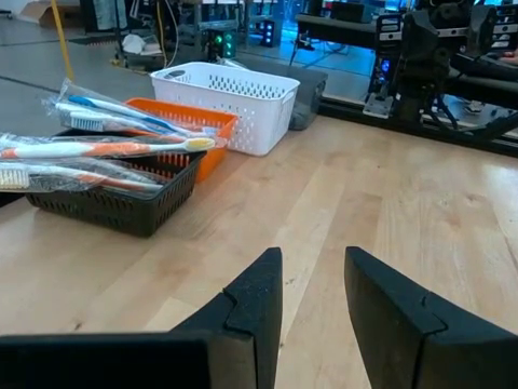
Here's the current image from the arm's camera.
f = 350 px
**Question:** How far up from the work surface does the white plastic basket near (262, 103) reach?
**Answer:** 8.7 cm

